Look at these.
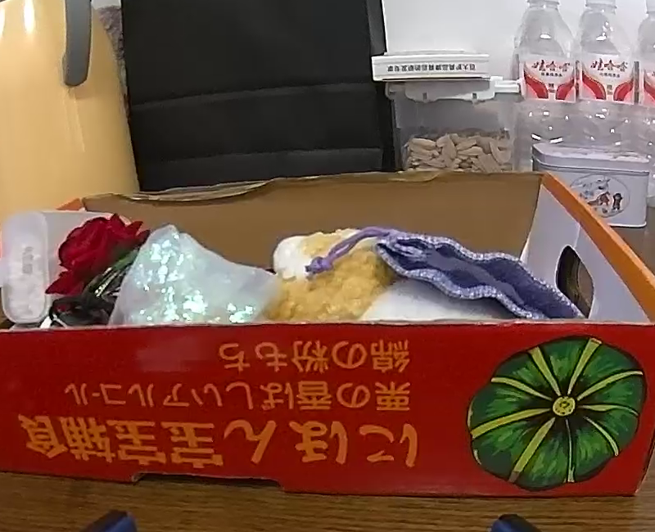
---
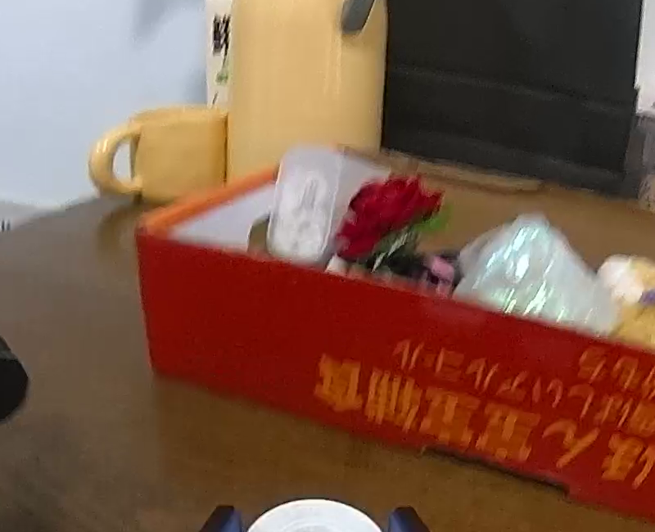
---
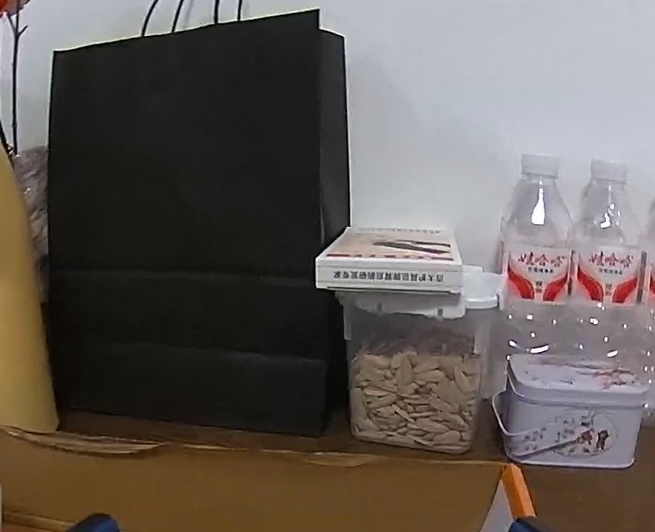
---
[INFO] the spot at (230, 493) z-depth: 30.0 centimetres
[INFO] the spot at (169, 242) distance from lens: 48.3 centimetres
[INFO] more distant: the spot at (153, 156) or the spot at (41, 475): The spot at (153, 156)
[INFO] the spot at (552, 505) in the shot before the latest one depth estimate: 20.3 centimetres
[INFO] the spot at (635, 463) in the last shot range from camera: 41.3 centimetres
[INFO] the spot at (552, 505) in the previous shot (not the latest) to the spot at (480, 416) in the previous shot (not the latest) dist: 4.5 centimetres
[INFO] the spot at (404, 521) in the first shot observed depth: 19.1 centimetres
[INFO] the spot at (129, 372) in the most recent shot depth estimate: 50.1 centimetres
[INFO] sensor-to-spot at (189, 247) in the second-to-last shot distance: 23.6 centimetres
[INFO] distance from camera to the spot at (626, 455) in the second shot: 18.8 centimetres
